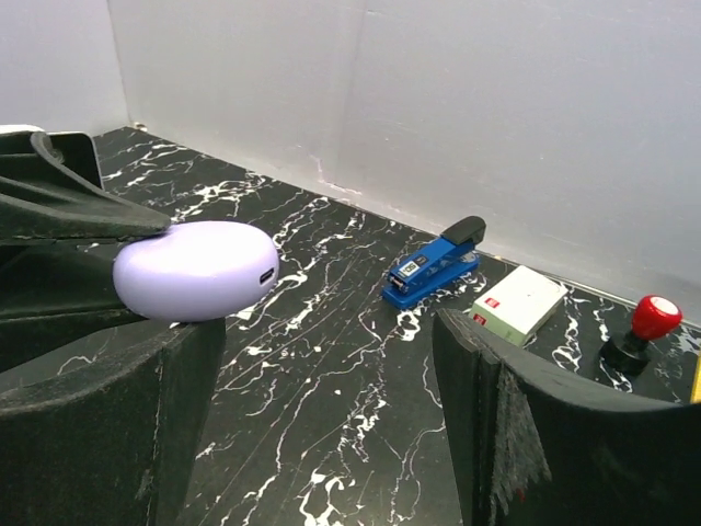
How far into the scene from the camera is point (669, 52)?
407 mm

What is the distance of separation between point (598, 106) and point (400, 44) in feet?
0.760

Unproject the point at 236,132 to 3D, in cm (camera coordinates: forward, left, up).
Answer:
(67.2, 18.0, 21.1)

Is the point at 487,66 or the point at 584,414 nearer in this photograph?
the point at 584,414

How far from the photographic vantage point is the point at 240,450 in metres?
0.305

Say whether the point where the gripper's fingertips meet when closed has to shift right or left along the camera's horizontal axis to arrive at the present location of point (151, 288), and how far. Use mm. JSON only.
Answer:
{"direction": "left", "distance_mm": 47}

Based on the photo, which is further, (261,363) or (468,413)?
(261,363)

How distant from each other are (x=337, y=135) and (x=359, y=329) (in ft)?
1.013

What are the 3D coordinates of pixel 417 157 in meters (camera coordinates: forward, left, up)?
(0.569, -0.088, 0.145)

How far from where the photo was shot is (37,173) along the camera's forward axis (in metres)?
0.166

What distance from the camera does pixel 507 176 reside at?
533 mm

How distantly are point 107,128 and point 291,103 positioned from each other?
344 millimetres

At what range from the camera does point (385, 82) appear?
539 mm

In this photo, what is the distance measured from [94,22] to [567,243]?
0.746m

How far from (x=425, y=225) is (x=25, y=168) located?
1.594ft

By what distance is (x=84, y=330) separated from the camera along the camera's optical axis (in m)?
0.140

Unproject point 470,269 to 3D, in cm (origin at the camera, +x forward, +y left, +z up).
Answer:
(51.6, -14.3, -0.2)

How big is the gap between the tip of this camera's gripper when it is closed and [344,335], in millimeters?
263

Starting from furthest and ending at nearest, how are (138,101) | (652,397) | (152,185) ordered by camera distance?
(138,101) > (152,185) > (652,397)

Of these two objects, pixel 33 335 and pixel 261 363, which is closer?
pixel 33 335

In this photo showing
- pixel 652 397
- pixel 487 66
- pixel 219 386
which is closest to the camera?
pixel 219 386

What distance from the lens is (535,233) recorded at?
1.818 feet

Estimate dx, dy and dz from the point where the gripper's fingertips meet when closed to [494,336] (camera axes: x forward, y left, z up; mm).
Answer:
(-37, -46, -1)

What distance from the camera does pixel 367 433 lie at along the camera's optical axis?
1.083ft

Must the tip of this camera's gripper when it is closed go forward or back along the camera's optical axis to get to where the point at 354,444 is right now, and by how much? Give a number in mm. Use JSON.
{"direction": "forward", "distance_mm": 172}

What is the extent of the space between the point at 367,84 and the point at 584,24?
24.6 centimetres

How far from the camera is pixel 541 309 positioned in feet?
1.388
